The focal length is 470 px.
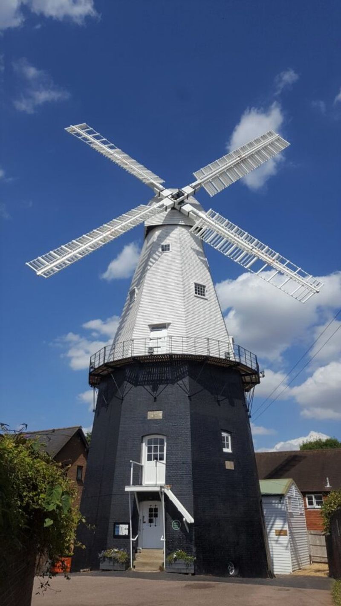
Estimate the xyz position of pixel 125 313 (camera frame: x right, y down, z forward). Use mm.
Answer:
(-2285, 514, 24047)

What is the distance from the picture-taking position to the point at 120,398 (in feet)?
69.0

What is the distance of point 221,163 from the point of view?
92.2 feet

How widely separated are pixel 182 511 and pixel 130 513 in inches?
93.2

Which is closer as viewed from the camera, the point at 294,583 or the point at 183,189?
the point at 294,583

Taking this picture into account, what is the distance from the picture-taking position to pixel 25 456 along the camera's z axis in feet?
21.3

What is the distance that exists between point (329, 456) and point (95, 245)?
73.0 feet

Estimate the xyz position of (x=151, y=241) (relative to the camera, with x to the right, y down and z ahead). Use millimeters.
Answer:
(-1034, -3356, 25547)

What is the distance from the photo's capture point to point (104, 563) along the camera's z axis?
18.0 m

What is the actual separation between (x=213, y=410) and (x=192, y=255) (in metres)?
8.35

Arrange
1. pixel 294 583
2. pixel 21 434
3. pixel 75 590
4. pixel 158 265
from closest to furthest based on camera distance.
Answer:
1. pixel 21 434
2. pixel 75 590
3. pixel 294 583
4. pixel 158 265

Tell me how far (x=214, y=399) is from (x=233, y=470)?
3.06m

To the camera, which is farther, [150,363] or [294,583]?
[150,363]

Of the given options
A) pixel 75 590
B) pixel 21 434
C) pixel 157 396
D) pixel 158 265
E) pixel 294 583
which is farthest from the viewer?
pixel 158 265

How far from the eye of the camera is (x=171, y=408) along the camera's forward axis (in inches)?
787

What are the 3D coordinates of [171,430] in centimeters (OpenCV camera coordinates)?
(6, 531, 1956)

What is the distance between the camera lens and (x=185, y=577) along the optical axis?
1645 cm

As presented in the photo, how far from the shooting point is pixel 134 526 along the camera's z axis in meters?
18.6

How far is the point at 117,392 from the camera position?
21.4m

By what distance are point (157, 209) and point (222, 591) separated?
18352 millimetres

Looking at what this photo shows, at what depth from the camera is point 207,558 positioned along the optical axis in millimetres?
17609

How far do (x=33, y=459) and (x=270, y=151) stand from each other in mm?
26755

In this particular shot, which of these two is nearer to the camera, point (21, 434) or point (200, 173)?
point (21, 434)
